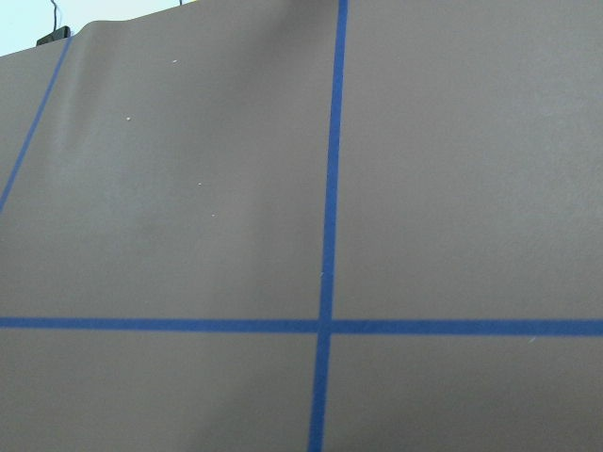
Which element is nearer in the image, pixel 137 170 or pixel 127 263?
pixel 127 263

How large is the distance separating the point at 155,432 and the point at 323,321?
15.2 centimetres

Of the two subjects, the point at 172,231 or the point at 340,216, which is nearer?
the point at 340,216

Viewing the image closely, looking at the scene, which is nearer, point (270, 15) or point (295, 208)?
point (295, 208)

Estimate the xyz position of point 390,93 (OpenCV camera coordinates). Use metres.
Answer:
(0.079, -0.116, 0.387)

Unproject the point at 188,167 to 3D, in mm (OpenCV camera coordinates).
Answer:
(-111, -56, 428)

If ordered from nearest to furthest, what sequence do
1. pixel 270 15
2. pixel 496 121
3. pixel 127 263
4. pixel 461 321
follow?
pixel 461 321 < pixel 496 121 < pixel 127 263 < pixel 270 15

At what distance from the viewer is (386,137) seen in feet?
1.211

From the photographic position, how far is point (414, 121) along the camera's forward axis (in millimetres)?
367

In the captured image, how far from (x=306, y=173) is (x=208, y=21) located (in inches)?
10.46

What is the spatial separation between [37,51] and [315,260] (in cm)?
54.8

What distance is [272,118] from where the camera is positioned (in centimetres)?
41.8

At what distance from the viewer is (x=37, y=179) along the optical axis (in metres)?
0.495

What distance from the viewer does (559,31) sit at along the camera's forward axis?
35.8cm

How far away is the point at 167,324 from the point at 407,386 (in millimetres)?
199

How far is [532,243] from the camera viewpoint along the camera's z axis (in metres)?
0.296

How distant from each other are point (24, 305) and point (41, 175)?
0.513 ft

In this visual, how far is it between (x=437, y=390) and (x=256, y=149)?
25.5 centimetres

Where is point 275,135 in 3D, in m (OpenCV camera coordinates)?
(-0.025, -0.084, 0.408)

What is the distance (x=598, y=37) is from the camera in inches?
13.52

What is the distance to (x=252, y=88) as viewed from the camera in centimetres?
44.4

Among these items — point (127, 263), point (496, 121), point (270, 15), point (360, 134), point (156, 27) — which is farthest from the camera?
point (156, 27)

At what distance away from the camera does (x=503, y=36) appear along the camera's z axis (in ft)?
1.225
